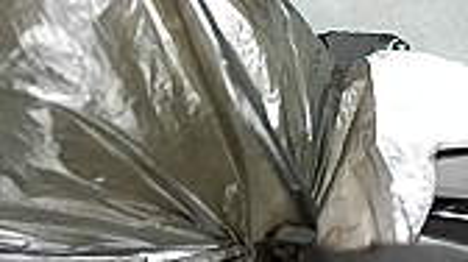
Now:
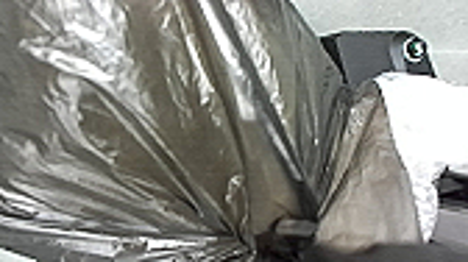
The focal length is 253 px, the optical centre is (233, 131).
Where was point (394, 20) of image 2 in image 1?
[377, 26]
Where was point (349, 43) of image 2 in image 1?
[337, 42]
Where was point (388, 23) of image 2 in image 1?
[372, 28]
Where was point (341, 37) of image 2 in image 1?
[329, 37]
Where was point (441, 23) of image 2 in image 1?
[420, 32]
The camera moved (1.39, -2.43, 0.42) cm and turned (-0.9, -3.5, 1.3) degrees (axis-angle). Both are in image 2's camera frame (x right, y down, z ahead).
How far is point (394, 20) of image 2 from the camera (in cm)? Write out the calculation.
Match in image 1: (377, 26)
Lens distortion: small
With the camera's turn undone = (377, 26) rotated by (0.9, 3.5, -1.3) degrees = (397, 14)
Parallax in y = 14 - 20 = -6 px, too small to triangulate
Depth ≈ 93.4 cm
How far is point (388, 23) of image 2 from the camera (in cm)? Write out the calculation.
Match in image 1: (372, 28)
Lens distortion: small
With the camera's turn undone = (372, 28) rotated by (0.9, 3.5, -1.3) degrees = (391, 16)
Parallax in y = 16 - 23 = -7 px, too small to triangulate
Depth ≈ 92.7 cm
